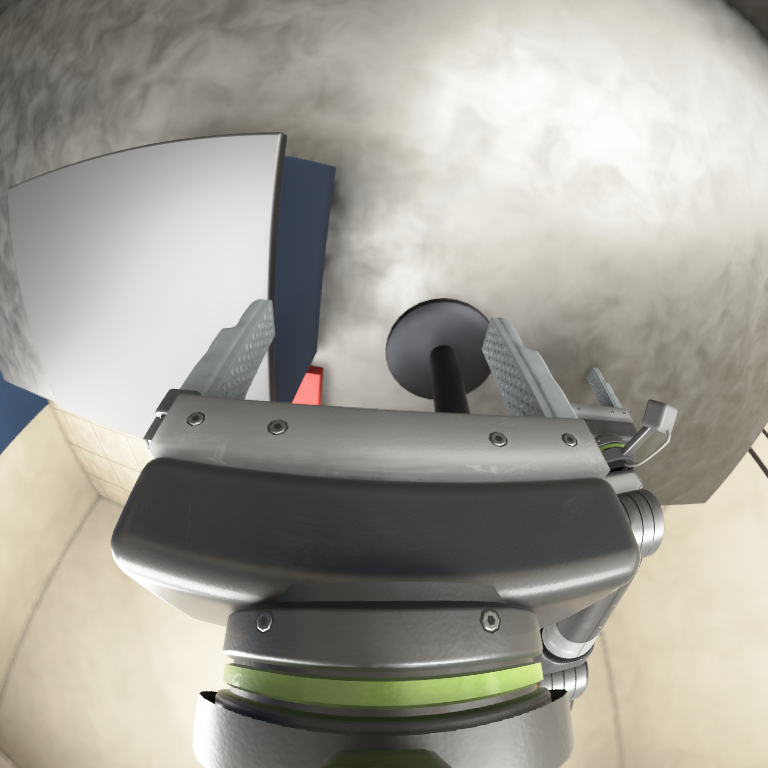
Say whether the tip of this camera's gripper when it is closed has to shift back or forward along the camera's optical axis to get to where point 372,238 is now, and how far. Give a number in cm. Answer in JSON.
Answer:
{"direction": "forward", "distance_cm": 16.7}

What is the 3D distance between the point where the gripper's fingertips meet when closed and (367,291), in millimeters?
215

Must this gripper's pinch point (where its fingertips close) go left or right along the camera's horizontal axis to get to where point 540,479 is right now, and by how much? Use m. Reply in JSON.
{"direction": "right", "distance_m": 0.037}

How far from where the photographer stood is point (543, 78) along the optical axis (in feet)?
0.691

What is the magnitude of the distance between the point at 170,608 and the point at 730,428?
3275 mm

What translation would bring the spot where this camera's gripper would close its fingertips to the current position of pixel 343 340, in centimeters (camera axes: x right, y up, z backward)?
(-4.7, 2.3, -23.7)

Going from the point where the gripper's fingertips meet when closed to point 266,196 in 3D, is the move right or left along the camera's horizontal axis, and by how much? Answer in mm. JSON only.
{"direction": "left", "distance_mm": 58}

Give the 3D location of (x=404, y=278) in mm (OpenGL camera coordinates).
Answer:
(22, 114, -351)

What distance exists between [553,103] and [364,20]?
20.9 centimetres

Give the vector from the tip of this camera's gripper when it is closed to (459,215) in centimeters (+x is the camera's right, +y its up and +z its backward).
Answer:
(7.9, 14.3, -14.7)

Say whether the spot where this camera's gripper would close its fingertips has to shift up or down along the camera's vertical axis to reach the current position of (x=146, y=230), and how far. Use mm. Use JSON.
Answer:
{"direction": "up", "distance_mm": 63}

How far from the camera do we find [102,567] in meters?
1.879

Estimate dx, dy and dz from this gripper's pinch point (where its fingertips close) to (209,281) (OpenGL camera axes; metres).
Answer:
(-0.099, 0.030, -0.008)

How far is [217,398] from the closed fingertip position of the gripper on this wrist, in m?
0.100

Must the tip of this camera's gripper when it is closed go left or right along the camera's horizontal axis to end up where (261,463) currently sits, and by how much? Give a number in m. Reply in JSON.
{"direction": "left", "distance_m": 0.023}

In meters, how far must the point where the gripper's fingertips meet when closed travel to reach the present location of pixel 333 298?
0.226

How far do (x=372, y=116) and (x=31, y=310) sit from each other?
1.242 ft

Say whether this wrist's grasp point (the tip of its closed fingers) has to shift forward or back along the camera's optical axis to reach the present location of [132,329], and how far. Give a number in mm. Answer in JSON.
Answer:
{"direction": "forward", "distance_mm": 28}

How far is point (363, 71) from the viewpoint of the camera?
0.745ft

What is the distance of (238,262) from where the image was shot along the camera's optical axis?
6.41 inches
